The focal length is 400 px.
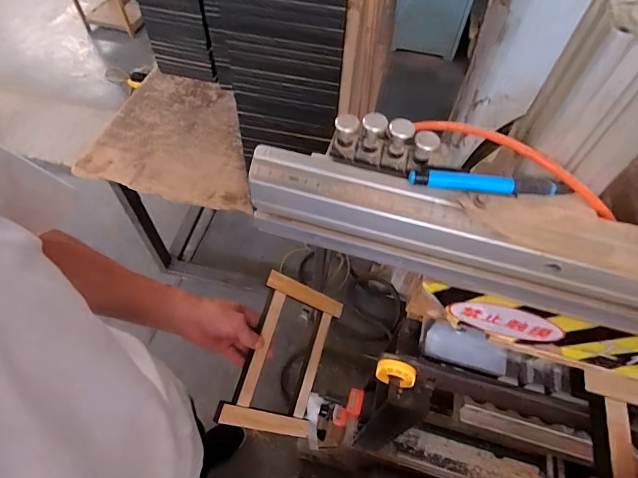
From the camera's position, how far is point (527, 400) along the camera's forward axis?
47.5 cm

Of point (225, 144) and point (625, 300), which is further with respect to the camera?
point (225, 144)

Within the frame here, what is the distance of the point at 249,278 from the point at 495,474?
110.9cm

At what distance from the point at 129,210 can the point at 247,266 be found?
588 mm

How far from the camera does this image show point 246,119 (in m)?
0.760

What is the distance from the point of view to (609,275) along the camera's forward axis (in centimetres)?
29.4

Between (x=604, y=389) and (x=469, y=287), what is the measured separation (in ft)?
0.809

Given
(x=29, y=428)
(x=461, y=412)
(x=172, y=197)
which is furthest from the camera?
(x=172, y=197)

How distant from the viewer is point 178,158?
1.142 metres

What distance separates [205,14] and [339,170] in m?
1.087

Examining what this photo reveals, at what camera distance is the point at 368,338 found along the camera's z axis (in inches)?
61.96

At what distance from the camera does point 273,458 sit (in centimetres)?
133.9

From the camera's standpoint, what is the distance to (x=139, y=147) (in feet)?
3.812

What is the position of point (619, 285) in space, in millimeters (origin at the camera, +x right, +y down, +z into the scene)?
(228, 35, 303)

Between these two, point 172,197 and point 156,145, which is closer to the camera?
point 172,197

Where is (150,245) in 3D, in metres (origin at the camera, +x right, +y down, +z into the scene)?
(-0.580, 0.024, 1.372)

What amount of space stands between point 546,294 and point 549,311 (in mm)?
30

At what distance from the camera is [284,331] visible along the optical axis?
1.596 m

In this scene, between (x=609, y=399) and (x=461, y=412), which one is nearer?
(x=609, y=399)

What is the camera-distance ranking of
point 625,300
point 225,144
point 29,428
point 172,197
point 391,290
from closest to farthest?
point 29,428 < point 625,300 < point 172,197 < point 225,144 < point 391,290

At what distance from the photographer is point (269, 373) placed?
1.600 metres

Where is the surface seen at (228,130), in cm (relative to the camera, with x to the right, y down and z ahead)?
(-27.9, -33.4, 122.8)

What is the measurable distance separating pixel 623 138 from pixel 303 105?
1.709 feet
